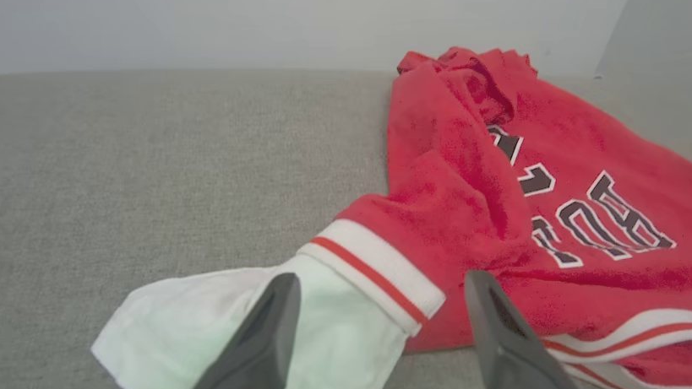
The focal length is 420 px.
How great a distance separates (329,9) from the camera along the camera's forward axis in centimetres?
51.5

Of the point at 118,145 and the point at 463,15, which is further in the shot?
the point at 463,15

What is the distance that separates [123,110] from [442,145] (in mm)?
232

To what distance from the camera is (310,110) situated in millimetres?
314

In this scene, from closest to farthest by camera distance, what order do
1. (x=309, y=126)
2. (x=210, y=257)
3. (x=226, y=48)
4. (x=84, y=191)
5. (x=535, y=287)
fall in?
(x=535, y=287)
(x=210, y=257)
(x=84, y=191)
(x=309, y=126)
(x=226, y=48)

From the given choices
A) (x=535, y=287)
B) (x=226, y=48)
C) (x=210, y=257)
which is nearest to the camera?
(x=535, y=287)

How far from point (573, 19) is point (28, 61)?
0.69 meters

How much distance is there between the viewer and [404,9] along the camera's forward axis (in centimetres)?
52.5

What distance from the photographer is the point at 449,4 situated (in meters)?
0.53

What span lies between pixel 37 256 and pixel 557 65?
64.9cm

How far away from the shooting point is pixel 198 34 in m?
0.51

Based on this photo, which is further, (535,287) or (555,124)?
(555,124)

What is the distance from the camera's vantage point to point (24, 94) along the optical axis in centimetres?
33.7

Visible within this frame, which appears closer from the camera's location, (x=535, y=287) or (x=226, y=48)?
(x=535, y=287)

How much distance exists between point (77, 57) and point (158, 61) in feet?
0.28

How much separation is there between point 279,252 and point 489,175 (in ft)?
0.37

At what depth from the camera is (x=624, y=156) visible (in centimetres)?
24.7

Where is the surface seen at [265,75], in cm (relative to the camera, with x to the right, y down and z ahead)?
(-6.7, -10.0, 35.9)

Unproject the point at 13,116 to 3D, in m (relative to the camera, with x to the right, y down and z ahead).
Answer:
(-0.237, -0.056, 0.313)

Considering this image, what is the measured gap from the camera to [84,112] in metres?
0.31

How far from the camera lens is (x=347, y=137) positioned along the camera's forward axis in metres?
0.28

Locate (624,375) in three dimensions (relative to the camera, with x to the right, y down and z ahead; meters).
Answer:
(0.116, 0.075, 0.155)

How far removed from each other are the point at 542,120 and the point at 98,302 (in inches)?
10.89
